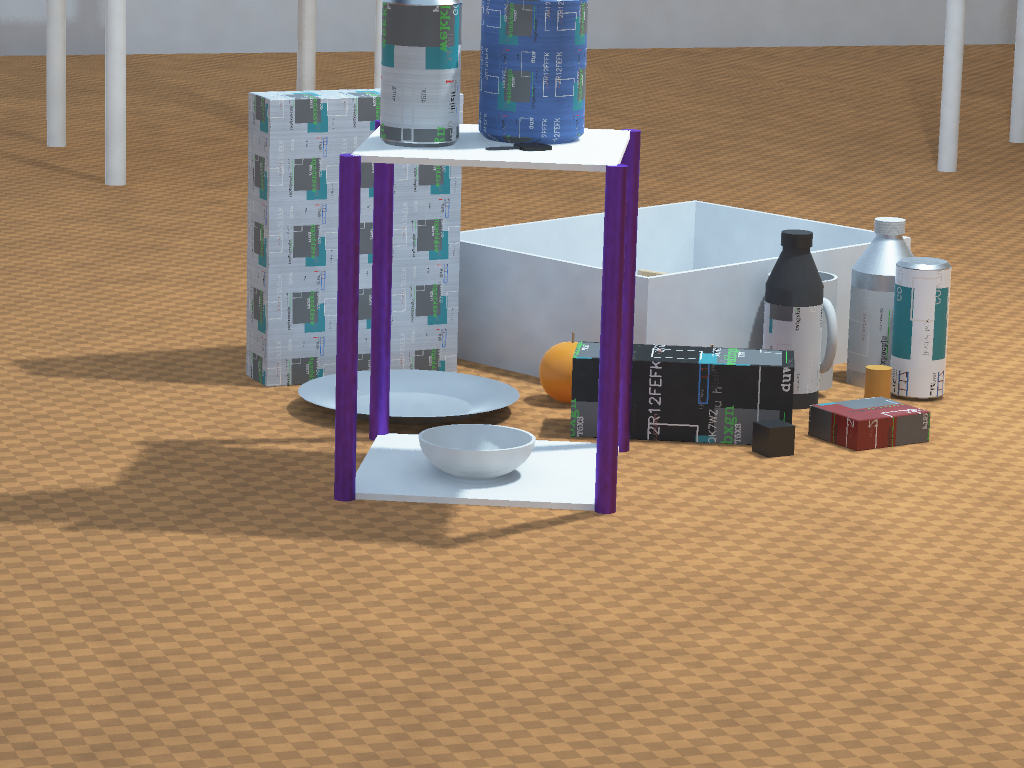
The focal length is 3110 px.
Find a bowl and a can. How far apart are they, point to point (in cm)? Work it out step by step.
Bowl: at (476, 449), depth ≈ 268.9 cm
Can: at (420, 72), depth ≈ 255.5 cm
Gap across the image ≈ 31.5 cm
Depth gap = 268.9 - 255.5 = 13.4 cm
Distance = sqrt(gap across the image^2 + depth gap^2) = sqrt(31.5^2 + 13.4^2) = 34.2 cm
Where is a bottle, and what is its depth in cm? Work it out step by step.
Position in the image: (796, 313)
Edges: (764, 317), (821, 320)
Size in the image = sqrt((821 - 764)^2 + (320 - 317)^2) = 57 px
Real size ≈ 5.4 cm
Distance = focal length * real size / size in the image = 3110 * 5.4 / 57 = 294.6 cm
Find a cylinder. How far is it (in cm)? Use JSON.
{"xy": [878, 381], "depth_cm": 298.2}
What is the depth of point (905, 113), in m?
5.230
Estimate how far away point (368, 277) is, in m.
3.013
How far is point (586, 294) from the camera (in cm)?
300.9
